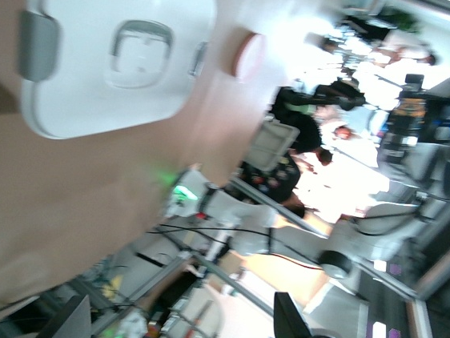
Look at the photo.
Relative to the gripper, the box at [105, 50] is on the left.
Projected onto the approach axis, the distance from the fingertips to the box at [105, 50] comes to 23.4 cm.
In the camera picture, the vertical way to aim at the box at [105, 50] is up.
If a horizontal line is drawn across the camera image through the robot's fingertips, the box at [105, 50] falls above it.
